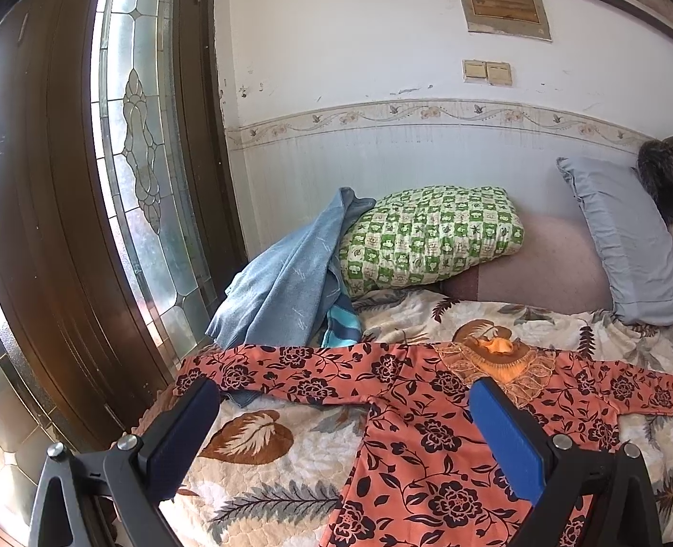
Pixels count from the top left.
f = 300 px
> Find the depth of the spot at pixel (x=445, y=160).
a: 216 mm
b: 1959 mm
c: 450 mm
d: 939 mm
d
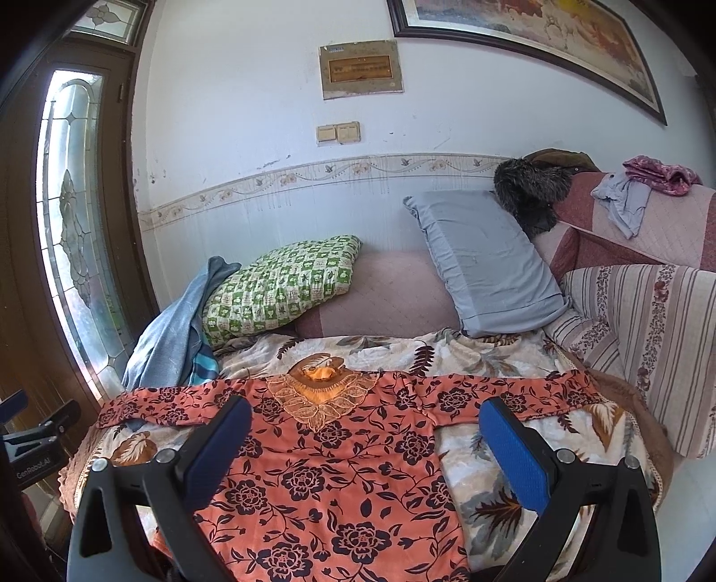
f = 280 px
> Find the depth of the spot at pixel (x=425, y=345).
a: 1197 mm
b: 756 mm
b
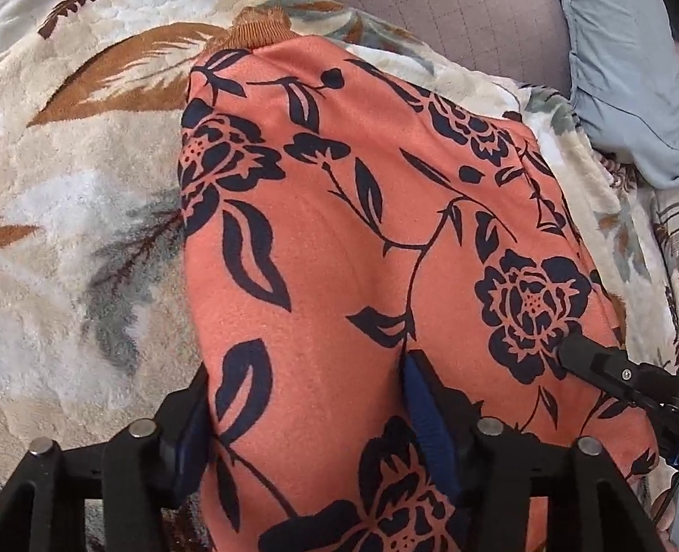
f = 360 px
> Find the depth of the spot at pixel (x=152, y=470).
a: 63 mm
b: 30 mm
a
